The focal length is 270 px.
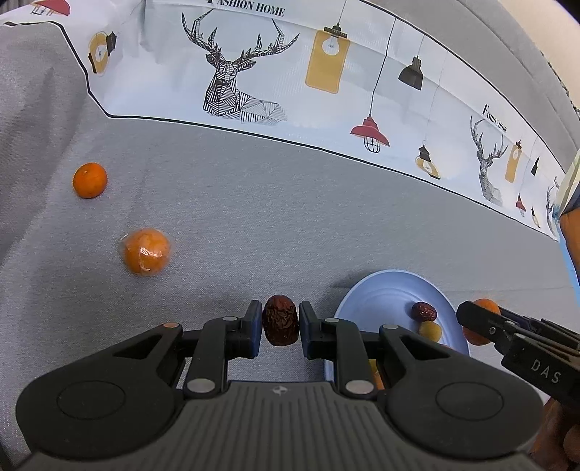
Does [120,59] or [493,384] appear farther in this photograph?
[120,59]

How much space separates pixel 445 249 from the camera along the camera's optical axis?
1.183 ft

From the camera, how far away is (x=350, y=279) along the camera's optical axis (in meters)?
0.280

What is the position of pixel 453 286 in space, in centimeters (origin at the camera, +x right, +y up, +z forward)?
(24.7, -6.3, 32.9)

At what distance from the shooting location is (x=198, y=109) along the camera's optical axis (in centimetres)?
33.5

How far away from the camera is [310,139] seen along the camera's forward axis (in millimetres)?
377

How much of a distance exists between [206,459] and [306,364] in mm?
198

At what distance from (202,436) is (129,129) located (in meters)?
0.351

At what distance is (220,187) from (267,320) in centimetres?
18.9

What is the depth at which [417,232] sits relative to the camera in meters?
0.356

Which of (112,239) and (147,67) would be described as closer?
(112,239)

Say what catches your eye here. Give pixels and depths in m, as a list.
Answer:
- plastic-wrapped orange (146, 251): 0.191 m
- small bare mandarin (90, 180): 0.210 m
- wrinkled dark-red date (280, 320): 0.136 m
- blue plate (377, 297): 0.267 m
- grey tablecloth (254, 217): 0.281 m
- yellowish fruit (430, 330): 0.256 m

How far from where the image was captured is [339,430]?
0.046 metres

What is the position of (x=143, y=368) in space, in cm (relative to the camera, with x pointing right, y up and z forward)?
(-3.9, -3.5, 6.2)

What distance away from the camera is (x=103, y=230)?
21.6 cm

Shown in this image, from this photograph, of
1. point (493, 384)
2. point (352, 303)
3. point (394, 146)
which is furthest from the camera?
point (394, 146)

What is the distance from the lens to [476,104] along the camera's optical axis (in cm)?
43.8

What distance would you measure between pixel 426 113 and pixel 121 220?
545mm
